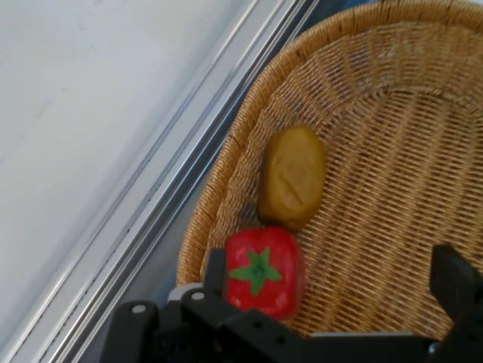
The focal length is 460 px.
How wide is the brown potato where the fingers would close on it? Give it in millimeters. 54 mm
Work out how far the red pepper is from the camera's viewpoint. Give it in millimeters. 350 mm
